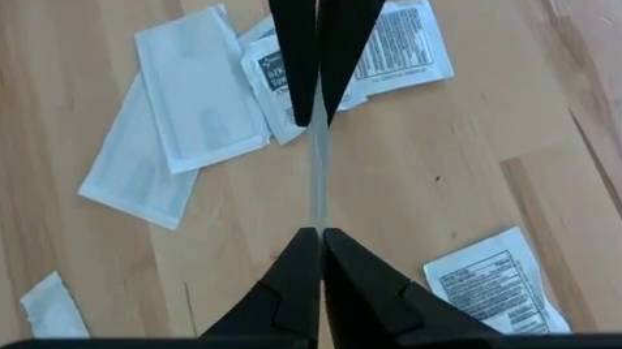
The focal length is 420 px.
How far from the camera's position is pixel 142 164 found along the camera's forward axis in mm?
217

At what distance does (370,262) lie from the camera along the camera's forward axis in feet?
0.280

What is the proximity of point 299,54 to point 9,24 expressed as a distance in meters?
0.221

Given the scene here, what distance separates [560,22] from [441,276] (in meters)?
0.148

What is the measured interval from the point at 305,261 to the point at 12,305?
0.192m

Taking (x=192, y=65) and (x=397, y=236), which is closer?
(x=397, y=236)

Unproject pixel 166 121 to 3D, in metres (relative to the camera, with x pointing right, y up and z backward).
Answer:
(-0.076, 0.028, -0.221)

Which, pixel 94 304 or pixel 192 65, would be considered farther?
pixel 192 65

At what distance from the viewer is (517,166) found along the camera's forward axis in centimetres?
21.3

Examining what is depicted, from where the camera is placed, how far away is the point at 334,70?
0.378 feet

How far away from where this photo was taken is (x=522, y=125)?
0.714 feet

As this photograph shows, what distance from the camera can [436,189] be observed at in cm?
21.1

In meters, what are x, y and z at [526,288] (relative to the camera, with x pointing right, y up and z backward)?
(0.097, -0.052, -0.197)

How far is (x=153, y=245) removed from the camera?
20.7 cm

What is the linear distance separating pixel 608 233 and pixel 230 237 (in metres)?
0.178

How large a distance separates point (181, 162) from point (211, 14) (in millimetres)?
85

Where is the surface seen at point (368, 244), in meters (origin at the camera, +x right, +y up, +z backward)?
(0.027, -0.033, -0.205)

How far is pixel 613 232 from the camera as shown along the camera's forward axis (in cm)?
20.5

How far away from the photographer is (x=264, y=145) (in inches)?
8.56

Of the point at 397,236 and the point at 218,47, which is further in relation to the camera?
the point at 218,47
